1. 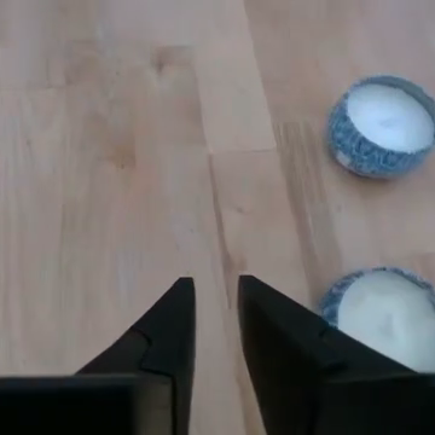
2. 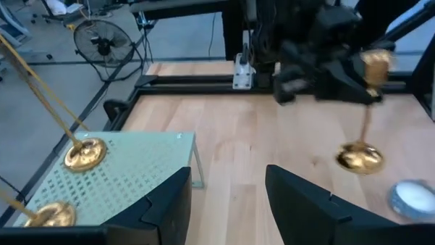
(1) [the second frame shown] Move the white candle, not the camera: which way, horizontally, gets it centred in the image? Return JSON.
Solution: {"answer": "left"}
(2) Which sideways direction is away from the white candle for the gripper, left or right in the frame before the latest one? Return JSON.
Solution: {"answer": "left"}
